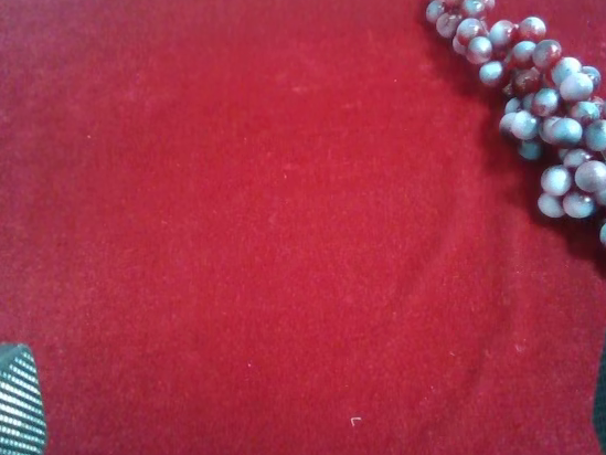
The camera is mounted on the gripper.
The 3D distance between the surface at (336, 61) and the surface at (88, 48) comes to 191 mm.
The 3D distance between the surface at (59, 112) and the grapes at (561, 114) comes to 342 mm.
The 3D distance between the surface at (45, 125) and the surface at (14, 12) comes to 131 mm.
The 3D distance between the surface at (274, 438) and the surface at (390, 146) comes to 213 mm.
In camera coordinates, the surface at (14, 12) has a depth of 547 mm.
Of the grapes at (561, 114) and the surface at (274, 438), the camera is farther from the grapes at (561, 114).
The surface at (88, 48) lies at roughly 523 mm from the camera.
